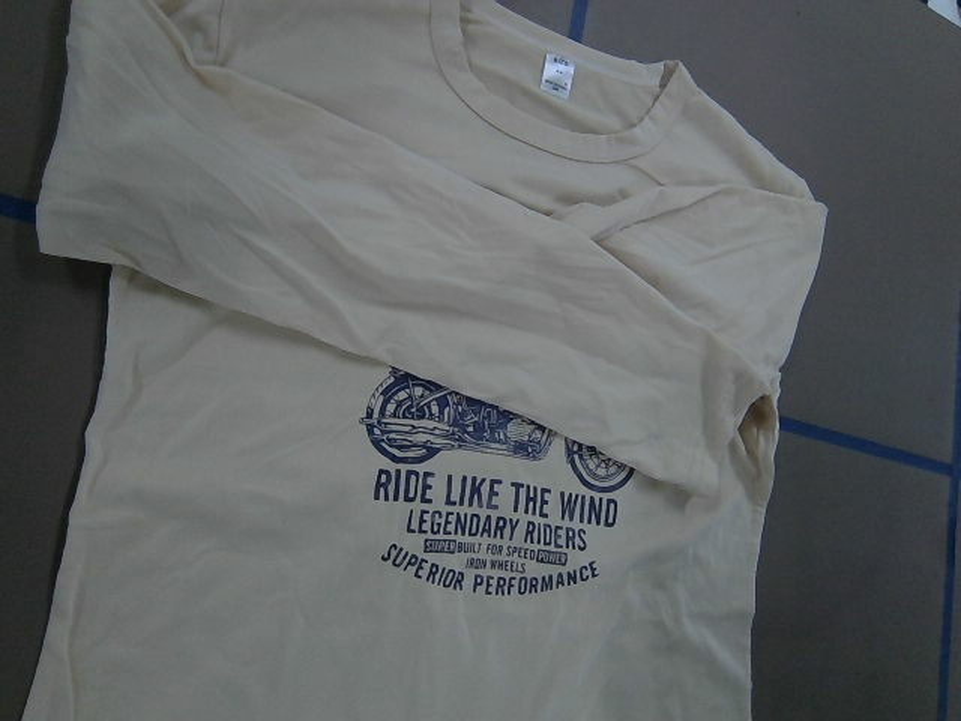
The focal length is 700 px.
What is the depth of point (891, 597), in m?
0.513
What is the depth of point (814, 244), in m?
0.511
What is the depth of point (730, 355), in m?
0.458
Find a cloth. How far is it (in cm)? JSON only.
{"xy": [431, 434], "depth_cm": 38.4}
